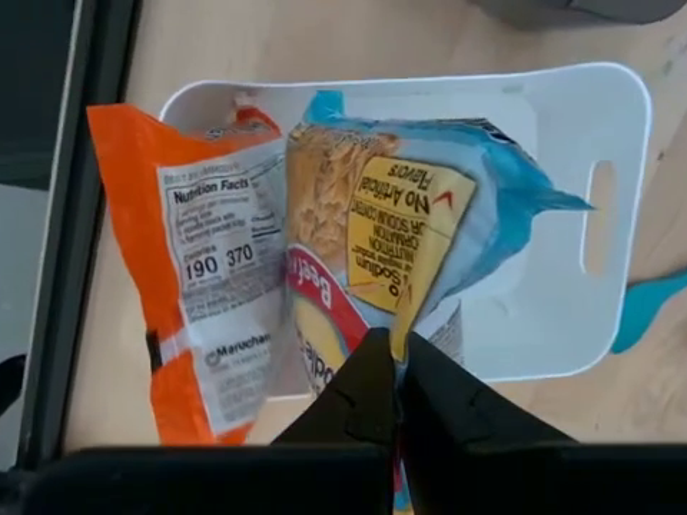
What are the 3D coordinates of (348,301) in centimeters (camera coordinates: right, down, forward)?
(0.1, 1.0, 10.9)

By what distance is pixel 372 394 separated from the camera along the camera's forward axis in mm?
72

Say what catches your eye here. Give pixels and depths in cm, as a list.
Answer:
- white bin (598,99): 20.0 cm
- orange ramen packet (198,258): 13.8 cm
- blue-and-yellow ramen packet (368,215): 10.3 cm

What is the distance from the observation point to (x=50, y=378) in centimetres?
27.3

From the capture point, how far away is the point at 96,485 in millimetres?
35

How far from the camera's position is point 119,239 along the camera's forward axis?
127 mm

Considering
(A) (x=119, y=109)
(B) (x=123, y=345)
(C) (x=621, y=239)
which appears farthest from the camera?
(B) (x=123, y=345)

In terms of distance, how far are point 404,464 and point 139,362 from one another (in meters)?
0.241

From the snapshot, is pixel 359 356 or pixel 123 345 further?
pixel 123 345

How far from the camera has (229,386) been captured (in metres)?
0.150

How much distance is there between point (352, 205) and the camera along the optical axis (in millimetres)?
108

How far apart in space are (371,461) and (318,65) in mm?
240

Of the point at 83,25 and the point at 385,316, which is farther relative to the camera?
the point at 83,25

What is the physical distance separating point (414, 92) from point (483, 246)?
180mm

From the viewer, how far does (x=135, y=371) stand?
287 mm

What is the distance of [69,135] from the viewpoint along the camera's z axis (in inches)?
8.90

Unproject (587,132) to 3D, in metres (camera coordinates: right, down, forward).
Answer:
(0.113, -0.058, 0.215)

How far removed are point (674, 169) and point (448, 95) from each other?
0.153m
